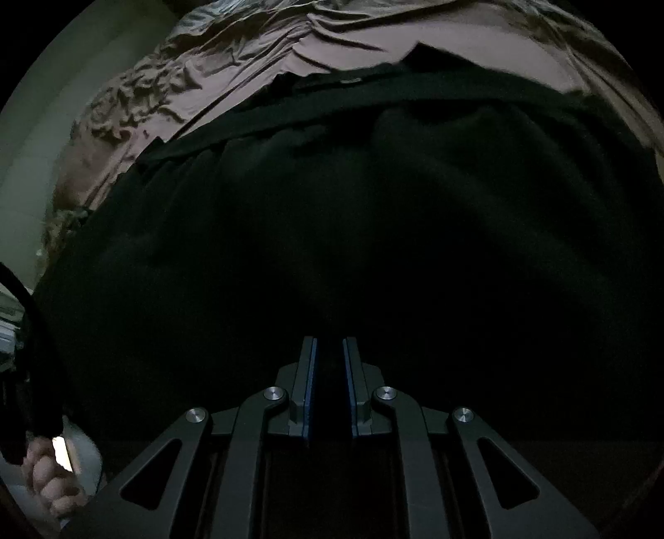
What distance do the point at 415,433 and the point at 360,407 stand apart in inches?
0.78

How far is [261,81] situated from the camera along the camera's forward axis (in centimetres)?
30.0

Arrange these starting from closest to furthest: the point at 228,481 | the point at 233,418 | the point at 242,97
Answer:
1. the point at 228,481
2. the point at 233,418
3. the point at 242,97

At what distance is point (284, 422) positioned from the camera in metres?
0.07

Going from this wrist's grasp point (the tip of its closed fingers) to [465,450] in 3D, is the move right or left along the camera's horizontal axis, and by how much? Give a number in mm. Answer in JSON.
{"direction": "right", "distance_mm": 35}

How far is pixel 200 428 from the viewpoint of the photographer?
6.0cm

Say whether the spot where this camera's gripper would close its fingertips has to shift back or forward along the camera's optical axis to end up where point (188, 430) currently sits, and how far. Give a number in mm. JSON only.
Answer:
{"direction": "back", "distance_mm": 70}

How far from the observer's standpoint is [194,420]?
2.50 inches

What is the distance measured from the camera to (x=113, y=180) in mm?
377

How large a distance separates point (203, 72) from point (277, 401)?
66.0 cm

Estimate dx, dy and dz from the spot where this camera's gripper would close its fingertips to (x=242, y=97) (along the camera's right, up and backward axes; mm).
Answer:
(-120, 297, -167)

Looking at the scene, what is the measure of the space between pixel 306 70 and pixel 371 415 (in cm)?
39.1

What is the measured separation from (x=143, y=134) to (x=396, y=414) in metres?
0.65

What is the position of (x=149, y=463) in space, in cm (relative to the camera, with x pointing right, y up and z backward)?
(-4.8, -5.0, -4.6)

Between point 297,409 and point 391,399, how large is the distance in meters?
0.03

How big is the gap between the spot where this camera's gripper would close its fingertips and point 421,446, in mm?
78

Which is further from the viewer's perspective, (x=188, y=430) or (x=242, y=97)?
(x=242, y=97)

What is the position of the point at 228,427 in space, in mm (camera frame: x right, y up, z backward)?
(-29, -44, -66)

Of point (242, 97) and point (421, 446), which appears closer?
point (421, 446)

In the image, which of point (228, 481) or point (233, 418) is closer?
point (228, 481)

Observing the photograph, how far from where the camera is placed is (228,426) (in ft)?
0.22

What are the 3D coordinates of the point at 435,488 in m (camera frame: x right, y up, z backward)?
(0.026, -0.049, -0.044)

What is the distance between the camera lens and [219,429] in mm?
65

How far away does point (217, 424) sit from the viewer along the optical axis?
6.6 centimetres

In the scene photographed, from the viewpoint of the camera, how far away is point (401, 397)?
0.248 feet

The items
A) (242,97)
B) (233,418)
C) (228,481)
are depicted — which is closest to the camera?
(228,481)

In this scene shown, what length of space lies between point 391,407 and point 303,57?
44.9cm
